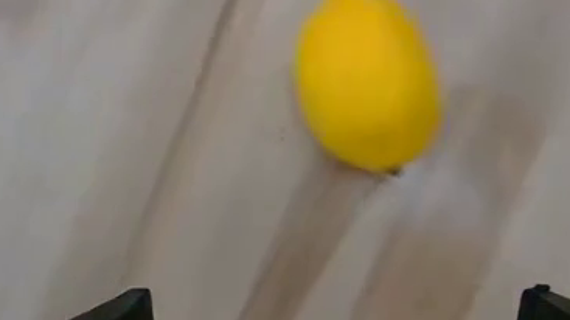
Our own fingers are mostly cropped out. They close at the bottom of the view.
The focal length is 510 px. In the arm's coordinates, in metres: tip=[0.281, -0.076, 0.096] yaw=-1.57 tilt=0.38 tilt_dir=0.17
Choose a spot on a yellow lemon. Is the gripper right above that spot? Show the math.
Yellow lemon: at (367, 76)
Going straight down, the gripper lands at: (335, 274)
Error right in the image ≈ 0.010 m
Error up in the image ≈ 0.069 m
Image right, in the arm's axes = (cos(yaw), sin(yaw)) = (cos(-1.57), sin(-1.57)) = (0.001, -1.000)
Image up, in the arm's axes = (-sin(yaw), cos(yaw)) = (1.000, 0.001)
Move = error right × image right + error up × image up = 0.010 × (0.001, -1.000) + 0.069 × (1.000, 0.001) = (0.069, -0.010) m
Target = tip + move = (0.281, -0.076) + (0.069, -0.010) = (0.350, -0.086) m
Distance to move = √(0.069² + (-0.010)²) = 0.070 m
Lined up (within 0.02 m)? 0.070 ≥ 0.02, so no
